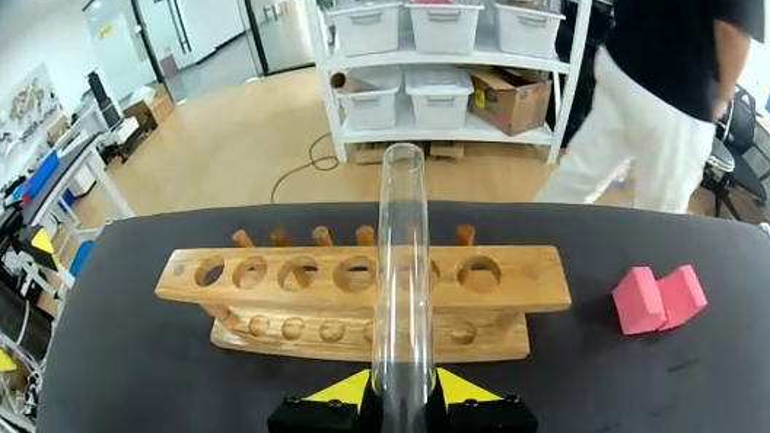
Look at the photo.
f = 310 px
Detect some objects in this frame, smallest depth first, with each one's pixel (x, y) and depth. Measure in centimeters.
1. wooden test tube rack: [311, 302]; 14.0 cm
2. pink block: [638, 299]; 18.8 cm
3. white plastic bin: [451, 28]; 94.4 cm
4. white plastic bin: [521, 29]; 95.4 cm
5. white storage shelf: [487, 53]; 106.0 cm
6. cardboard box: [512, 101]; 122.4 cm
7. white plastic bin: [439, 96]; 125.2 cm
8. white plastic bin: [374, 108]; 133.2 cm
9. white storage shelf: [406, 129]; 142.0 cm

